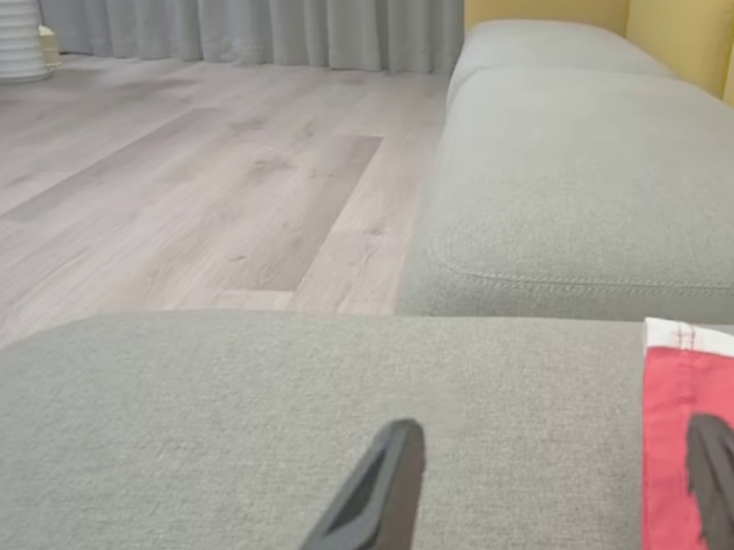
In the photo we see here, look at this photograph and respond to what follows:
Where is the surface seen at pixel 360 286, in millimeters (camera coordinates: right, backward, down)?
(-9, -1341, 24)

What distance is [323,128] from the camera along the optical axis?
8.257ft

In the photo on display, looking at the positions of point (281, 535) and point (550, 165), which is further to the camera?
point (550, 165)

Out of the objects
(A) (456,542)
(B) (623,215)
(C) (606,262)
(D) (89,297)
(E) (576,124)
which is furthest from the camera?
(D) (89,297)

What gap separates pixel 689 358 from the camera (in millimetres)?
215

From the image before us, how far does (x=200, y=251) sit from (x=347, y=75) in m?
2.20

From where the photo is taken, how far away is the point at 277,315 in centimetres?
46.1

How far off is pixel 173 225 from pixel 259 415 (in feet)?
4.59

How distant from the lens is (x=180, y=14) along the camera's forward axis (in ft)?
12.50

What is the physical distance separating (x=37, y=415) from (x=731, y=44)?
155.8cm

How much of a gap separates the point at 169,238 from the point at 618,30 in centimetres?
189.8

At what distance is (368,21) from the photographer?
364.4 centimetres

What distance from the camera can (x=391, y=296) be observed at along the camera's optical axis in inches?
51.22

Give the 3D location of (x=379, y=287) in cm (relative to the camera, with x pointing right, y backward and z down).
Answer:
(2.6, -132.6, 2.5)

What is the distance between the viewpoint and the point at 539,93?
1.15 meters

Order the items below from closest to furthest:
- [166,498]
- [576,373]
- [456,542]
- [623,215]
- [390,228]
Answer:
[456,542] < [166,498] < [576,373] < [623,215] < [390,228]

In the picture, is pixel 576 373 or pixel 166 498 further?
pixel 576 373

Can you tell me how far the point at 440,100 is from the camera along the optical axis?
3.01 meters

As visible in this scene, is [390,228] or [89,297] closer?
[89,297]

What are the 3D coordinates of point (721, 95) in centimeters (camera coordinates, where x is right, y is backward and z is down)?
(80.6, -146.5, -43.0)

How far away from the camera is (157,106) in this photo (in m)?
2.83

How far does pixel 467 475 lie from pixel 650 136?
726 mm

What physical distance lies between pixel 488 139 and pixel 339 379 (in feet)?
2.02
